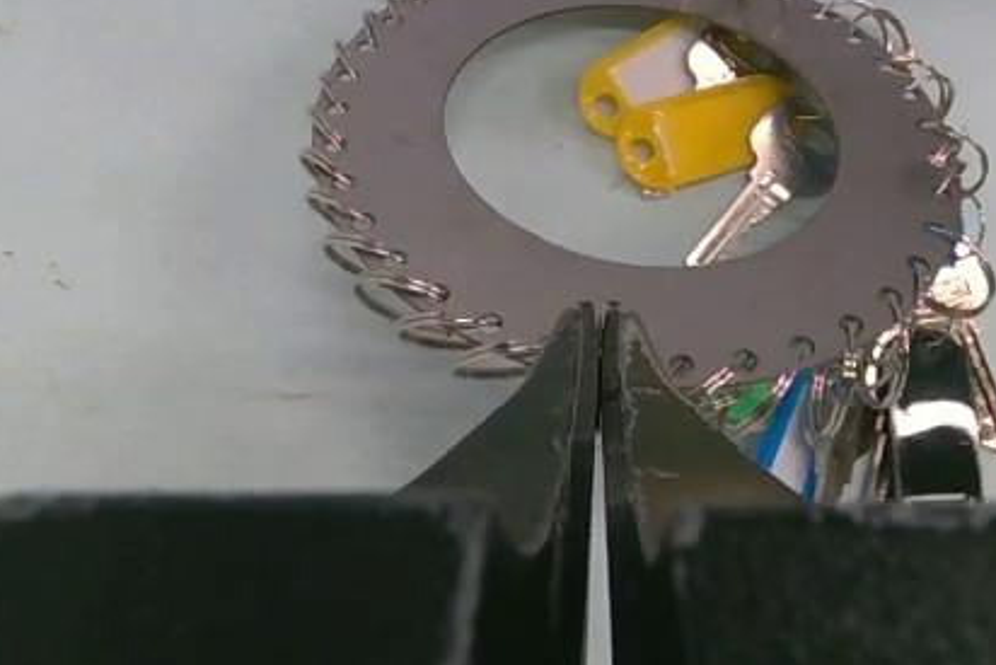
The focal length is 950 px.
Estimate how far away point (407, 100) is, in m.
0.208
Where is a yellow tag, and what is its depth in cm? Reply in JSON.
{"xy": [685, 139], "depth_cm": 23.1}
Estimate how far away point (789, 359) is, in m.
0.165
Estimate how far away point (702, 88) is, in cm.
23.4
